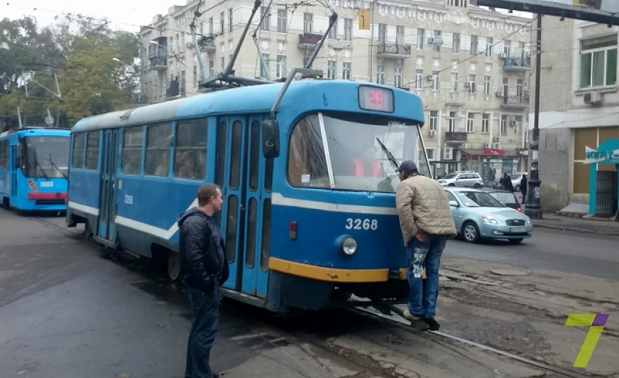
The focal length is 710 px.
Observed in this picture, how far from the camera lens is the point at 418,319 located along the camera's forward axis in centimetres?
764

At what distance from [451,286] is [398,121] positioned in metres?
3.95

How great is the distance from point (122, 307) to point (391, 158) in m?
4.23

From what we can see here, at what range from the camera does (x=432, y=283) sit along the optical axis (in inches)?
301

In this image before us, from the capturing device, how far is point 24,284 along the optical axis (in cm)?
1134

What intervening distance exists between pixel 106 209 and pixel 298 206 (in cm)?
720

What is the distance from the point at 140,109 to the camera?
12320mm

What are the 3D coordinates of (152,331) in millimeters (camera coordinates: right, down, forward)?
(-1821, 1649, 8227)

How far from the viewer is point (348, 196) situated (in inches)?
292

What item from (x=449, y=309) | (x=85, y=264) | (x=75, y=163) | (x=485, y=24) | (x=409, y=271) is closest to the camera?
(x=409, y=271)

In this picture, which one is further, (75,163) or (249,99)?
(75,163)

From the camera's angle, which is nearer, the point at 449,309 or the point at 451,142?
the point at 449,309

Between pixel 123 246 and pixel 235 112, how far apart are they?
5.08 metres

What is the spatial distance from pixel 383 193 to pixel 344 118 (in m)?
0.97

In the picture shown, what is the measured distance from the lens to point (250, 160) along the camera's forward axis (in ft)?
27.5

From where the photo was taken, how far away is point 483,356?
23.4 ft

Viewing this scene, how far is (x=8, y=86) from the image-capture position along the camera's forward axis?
205 feet

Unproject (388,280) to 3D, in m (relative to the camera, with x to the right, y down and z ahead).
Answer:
(0.86, 0.99, 7.69)

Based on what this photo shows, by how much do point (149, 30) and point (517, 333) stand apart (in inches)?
2044

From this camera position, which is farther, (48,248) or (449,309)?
(48,248)

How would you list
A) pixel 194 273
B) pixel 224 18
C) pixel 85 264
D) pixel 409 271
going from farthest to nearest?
pixel 224 18 → pixel 85 264 → pixel 409 271 → pixel 194 273

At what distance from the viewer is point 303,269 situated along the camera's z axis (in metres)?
7.49

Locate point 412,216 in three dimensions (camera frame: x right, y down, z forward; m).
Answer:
(1.08, 0.29, 7.40)
